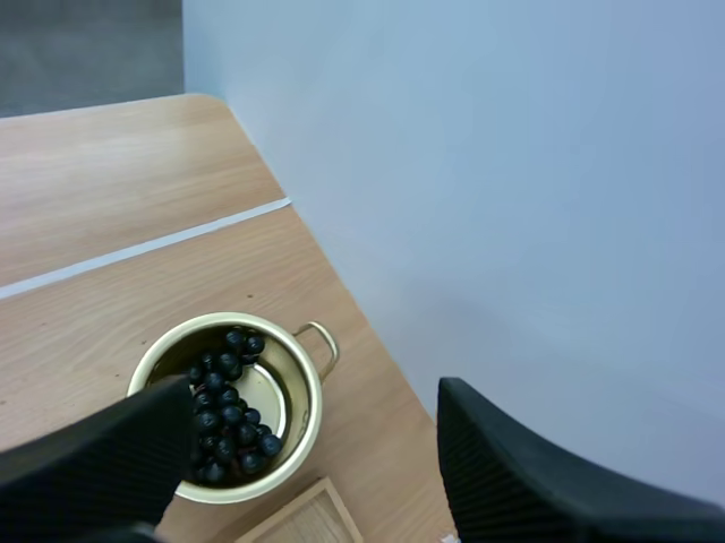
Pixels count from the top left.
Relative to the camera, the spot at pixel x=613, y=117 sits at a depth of 25 cm.
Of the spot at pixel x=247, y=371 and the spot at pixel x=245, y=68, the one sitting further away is the spot at pixel x=245, y=68.
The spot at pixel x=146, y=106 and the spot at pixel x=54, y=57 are 109 cm apart.
